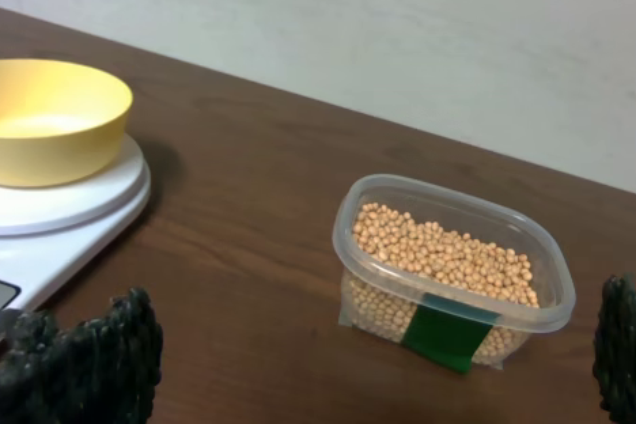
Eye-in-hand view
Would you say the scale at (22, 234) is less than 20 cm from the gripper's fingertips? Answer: no
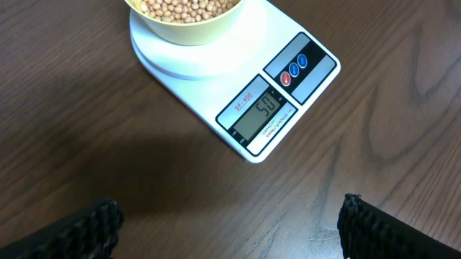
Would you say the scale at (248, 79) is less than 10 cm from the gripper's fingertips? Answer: no
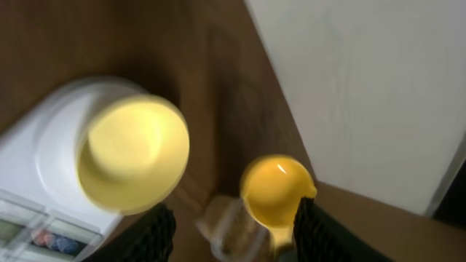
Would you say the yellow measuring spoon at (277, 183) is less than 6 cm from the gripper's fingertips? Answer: no
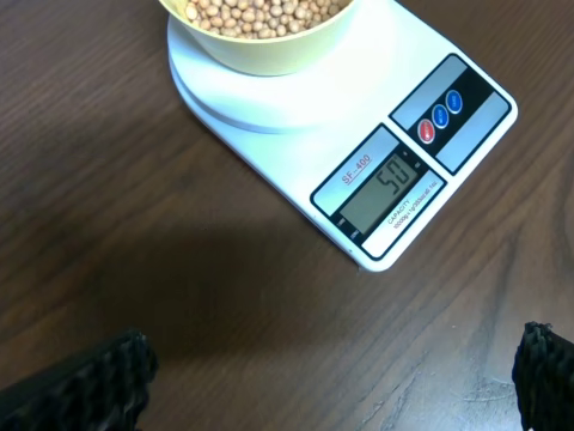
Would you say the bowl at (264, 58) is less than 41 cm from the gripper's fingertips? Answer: yes
